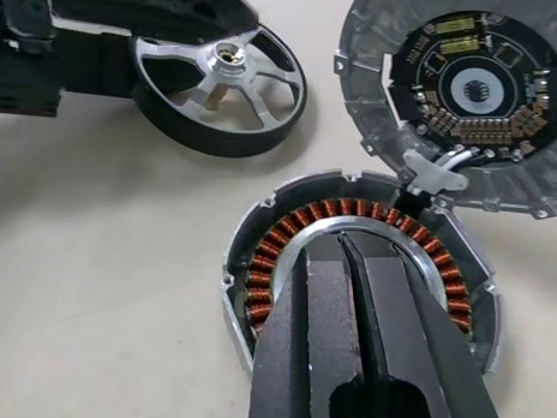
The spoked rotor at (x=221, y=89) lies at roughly 21 centimetres from the camera.
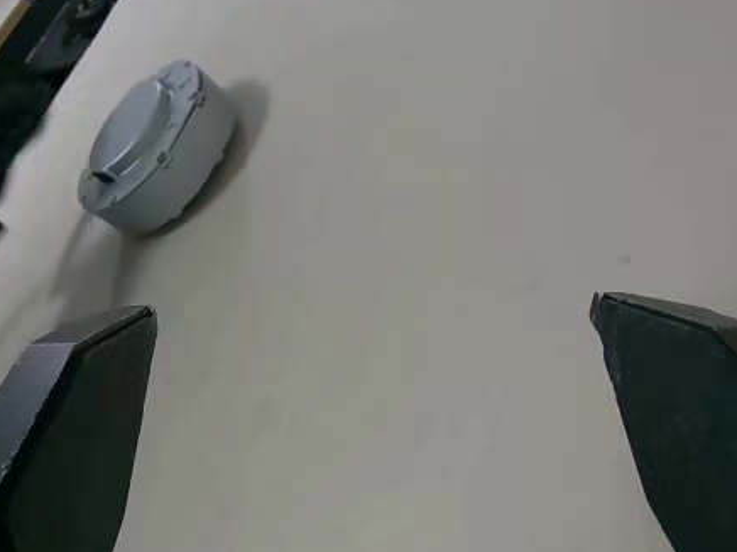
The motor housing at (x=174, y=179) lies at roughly 29 centimetres from the camera.
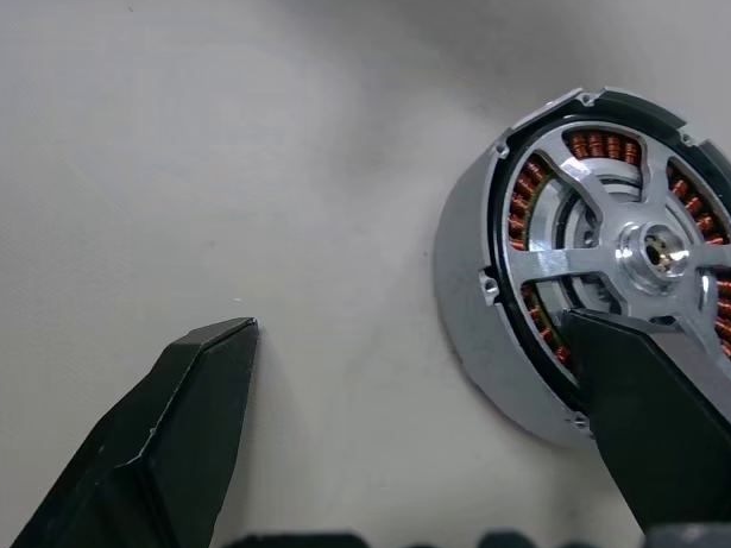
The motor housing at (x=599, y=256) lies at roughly 11 centimetres from the camera.
